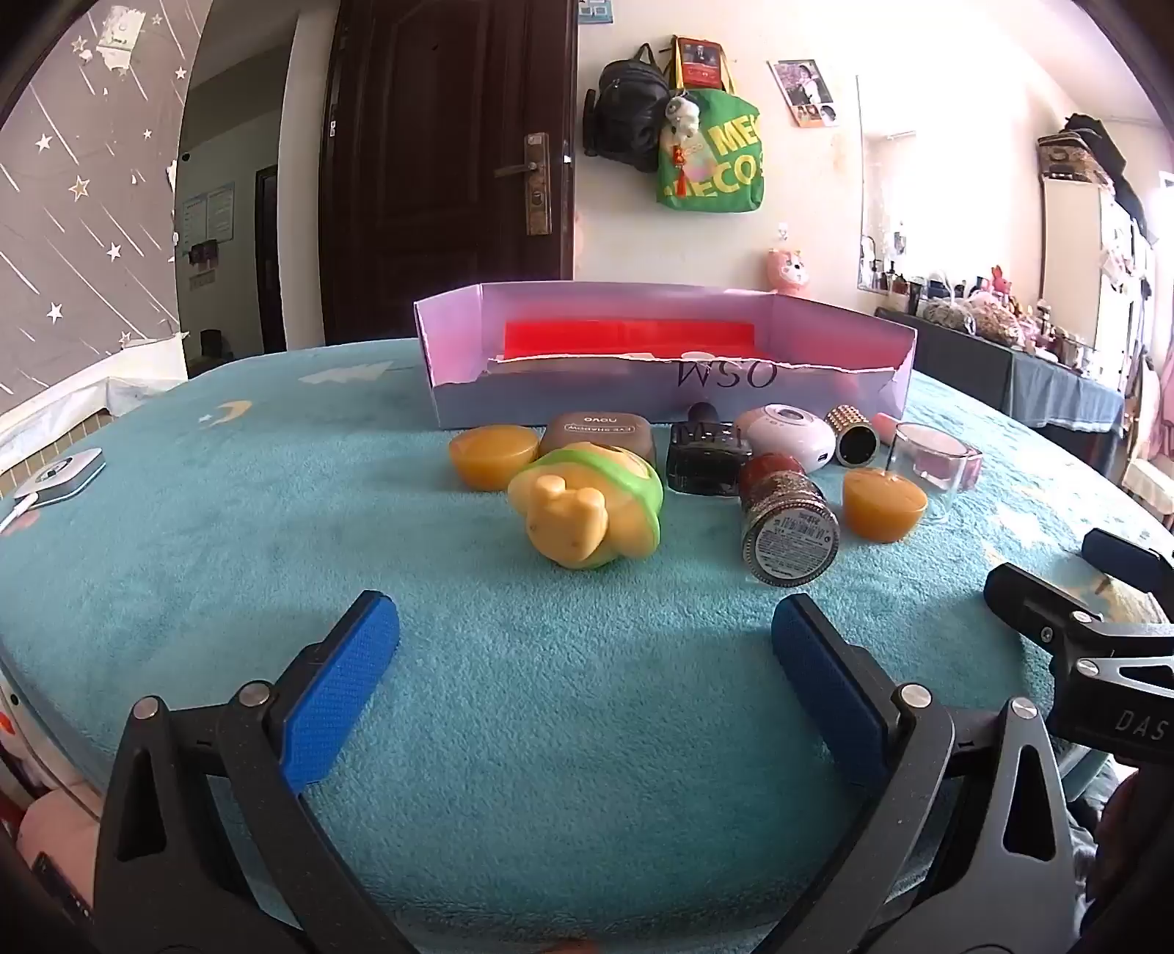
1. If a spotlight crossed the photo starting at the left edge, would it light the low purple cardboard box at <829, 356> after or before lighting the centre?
after
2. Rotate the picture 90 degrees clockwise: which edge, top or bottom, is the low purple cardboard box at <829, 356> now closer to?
bottom
